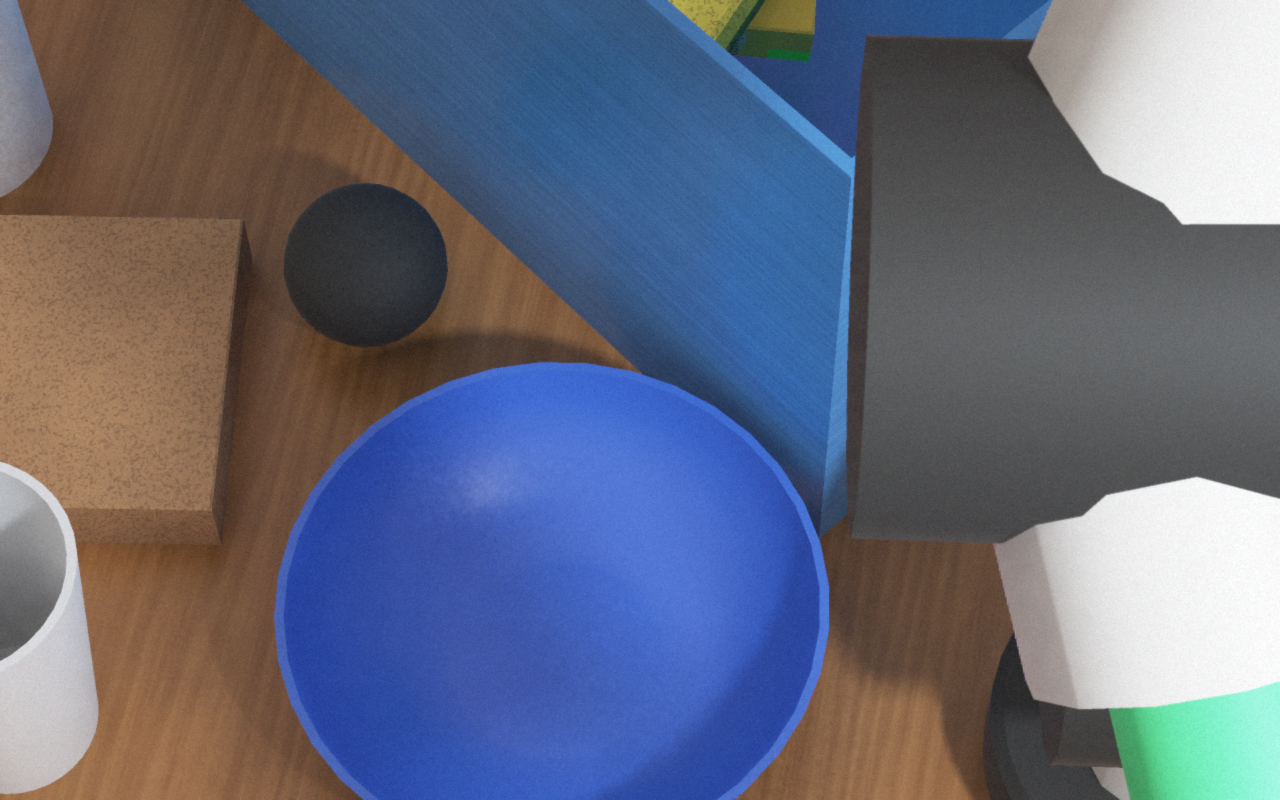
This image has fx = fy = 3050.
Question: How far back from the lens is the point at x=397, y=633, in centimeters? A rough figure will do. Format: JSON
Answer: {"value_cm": 101}

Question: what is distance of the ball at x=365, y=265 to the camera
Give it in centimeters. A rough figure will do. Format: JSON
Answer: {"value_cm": 103}

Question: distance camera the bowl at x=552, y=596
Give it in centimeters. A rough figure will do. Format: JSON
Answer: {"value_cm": 102}

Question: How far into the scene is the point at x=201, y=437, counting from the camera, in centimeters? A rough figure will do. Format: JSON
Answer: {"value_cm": 103}

